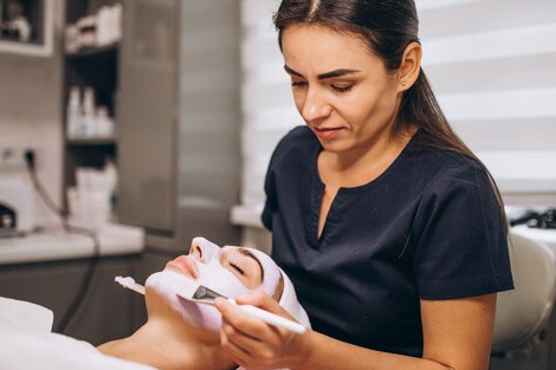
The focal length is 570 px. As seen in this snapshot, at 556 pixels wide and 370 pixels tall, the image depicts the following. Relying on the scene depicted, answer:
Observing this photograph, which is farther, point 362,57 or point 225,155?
point 225,155

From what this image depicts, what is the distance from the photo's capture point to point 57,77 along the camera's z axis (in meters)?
2.75

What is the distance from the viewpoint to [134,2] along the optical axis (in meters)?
2.33

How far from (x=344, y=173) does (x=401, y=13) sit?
12.6 inches

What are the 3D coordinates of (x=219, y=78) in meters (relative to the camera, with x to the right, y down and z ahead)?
(-0.23, -0.42, 2.25)

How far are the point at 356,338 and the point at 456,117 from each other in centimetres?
84

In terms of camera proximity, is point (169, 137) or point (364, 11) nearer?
point (364, 11)

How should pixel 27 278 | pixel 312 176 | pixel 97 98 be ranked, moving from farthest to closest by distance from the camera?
pixel 97 98
pixel 27 278
pixel 312 176

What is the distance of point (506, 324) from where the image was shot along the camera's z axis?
3.72ft

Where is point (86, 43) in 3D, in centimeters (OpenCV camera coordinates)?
(-87, -65, 260)

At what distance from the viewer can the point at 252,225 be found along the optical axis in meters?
2.20

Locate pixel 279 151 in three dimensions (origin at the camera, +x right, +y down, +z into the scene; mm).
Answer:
(4, -76, 1297)

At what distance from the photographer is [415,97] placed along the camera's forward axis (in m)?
1.04

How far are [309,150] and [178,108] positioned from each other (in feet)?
3.45

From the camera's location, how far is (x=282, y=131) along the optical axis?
209 centimetres

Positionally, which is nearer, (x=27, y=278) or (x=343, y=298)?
(x=343, y=298)

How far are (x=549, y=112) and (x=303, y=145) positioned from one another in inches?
25.9

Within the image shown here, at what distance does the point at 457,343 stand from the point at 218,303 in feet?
1.28

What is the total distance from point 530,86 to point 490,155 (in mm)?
203

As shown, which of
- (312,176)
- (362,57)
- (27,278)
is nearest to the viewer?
(362,57)

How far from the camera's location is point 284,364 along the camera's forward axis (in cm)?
76

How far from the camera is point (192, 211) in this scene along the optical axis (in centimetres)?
219

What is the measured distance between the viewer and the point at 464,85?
1579 millimetres
